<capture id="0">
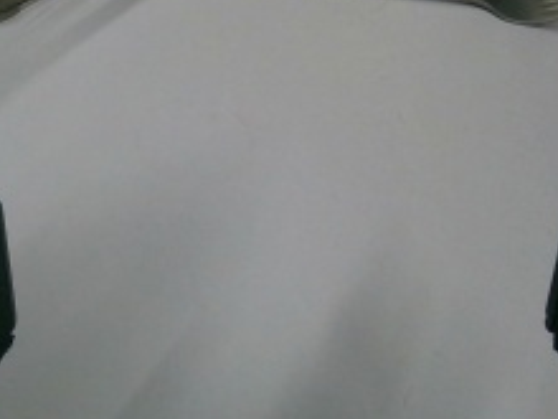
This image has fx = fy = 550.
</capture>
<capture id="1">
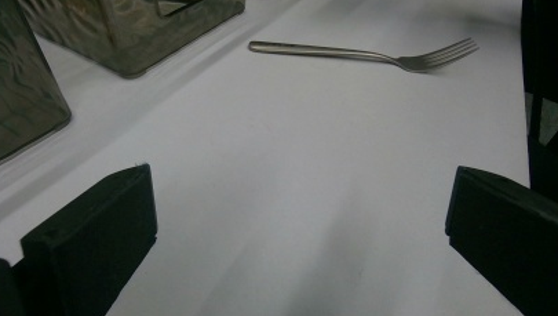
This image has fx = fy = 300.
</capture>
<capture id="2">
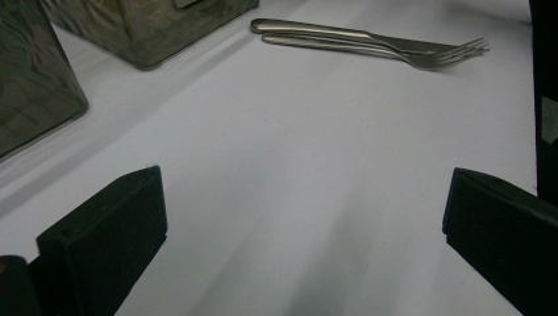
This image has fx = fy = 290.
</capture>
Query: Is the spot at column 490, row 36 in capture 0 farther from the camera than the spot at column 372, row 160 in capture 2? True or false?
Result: true
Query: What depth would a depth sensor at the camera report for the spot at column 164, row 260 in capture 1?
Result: 13.6 centimeters
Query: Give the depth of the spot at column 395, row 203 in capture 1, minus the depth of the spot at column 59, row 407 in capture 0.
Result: 4.4 centimeters
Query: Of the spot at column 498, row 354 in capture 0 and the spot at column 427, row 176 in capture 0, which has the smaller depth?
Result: the spot at column 498, row 354 in capture 0
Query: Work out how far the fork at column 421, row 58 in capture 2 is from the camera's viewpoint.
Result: 25.8 centimeters
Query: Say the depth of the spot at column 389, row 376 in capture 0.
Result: 15.0 centimeters
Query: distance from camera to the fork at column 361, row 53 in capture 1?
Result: 26.5 centimeters
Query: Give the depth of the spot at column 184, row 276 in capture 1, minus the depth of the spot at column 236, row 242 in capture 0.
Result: -3.2 centimeters
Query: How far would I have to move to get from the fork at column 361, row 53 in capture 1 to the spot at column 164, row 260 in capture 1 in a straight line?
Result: 22.7 centimeters
